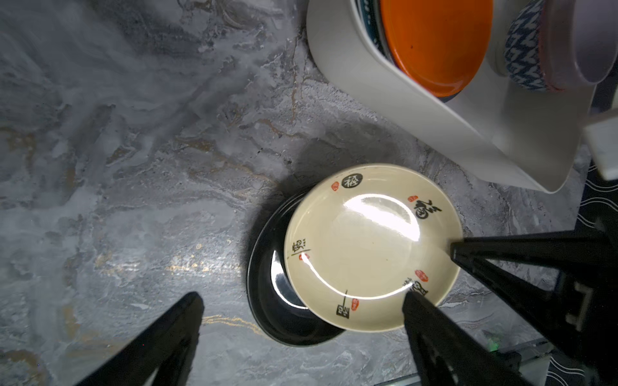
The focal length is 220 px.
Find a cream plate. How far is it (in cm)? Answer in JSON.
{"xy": [374, 227], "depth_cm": 20.1}
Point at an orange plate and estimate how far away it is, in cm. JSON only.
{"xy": [438, 32], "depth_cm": 19.1}
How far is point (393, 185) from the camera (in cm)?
18.3
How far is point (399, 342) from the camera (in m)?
0.292
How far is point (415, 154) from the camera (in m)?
0.263
